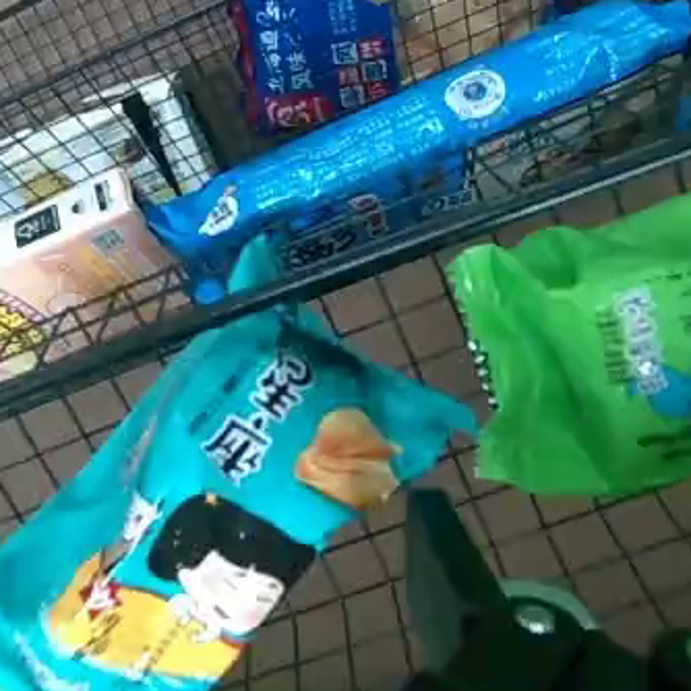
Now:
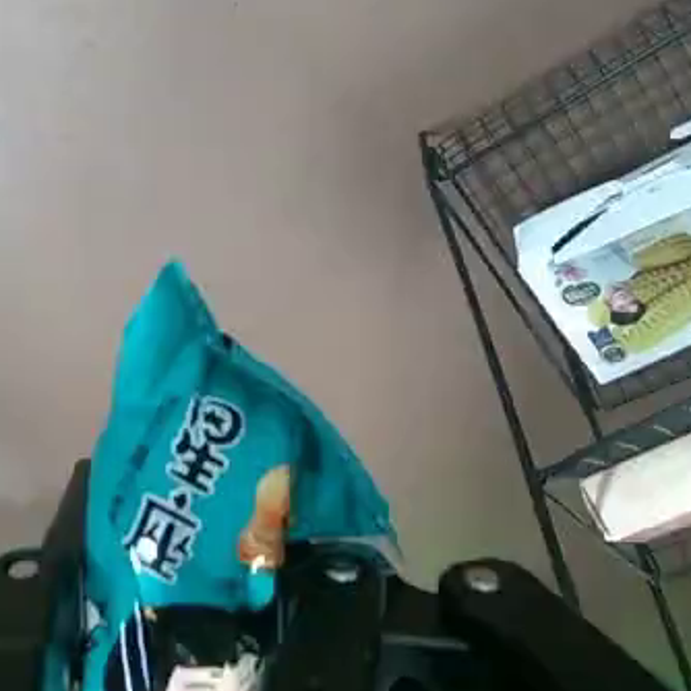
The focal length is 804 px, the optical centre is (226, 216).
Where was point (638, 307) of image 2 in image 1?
hidden
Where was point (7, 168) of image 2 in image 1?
out of view
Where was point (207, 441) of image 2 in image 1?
moved
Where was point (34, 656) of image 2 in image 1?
on the gripper
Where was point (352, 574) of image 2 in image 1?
on the gripper
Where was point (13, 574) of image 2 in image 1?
on the gripper
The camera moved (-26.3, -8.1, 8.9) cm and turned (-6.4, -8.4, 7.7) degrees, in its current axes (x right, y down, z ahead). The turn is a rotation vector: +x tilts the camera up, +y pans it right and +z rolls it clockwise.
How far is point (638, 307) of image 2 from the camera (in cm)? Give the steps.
Same point in image 1: hidden, so can't triangulate
Estimated depth ≈ 42.3 cm
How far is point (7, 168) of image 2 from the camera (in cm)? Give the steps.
Same point in image 1: out of view, so can't triangulate
Estimated depth ≈ 51.5 cm
